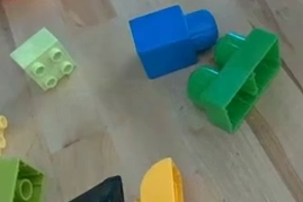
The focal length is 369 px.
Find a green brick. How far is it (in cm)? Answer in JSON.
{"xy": [237, 77], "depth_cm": 22.8}
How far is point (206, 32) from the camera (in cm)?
25.6
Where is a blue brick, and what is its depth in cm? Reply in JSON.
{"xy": [169, 40], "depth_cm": 24.7}
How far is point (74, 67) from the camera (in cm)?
28.7
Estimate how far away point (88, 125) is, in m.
0.264
